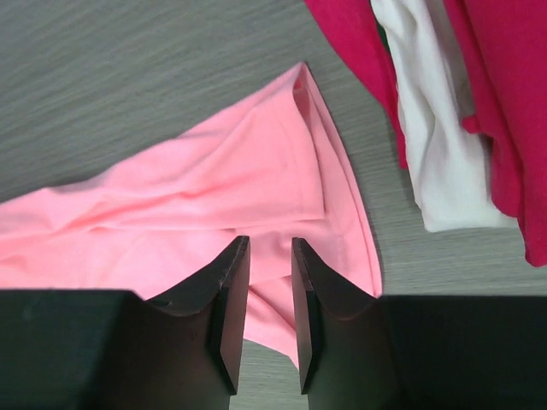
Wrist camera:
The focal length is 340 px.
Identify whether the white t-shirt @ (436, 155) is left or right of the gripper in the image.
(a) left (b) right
(b) right

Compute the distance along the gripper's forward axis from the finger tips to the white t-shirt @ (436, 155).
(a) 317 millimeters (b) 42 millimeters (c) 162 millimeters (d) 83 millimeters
(b) 42 millimeters

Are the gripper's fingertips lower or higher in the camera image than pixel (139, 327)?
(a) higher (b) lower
(a) higher

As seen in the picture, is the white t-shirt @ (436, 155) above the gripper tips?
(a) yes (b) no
(a) yes

